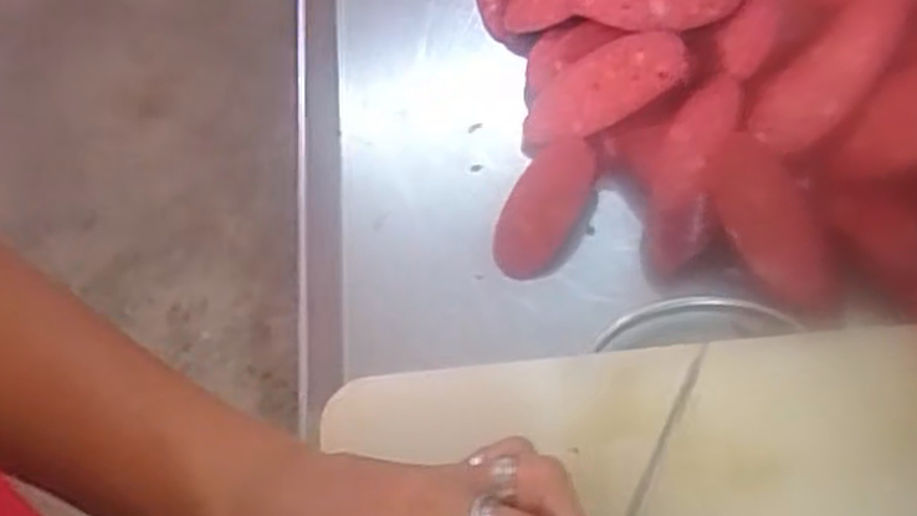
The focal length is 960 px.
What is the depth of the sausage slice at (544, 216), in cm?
43.2
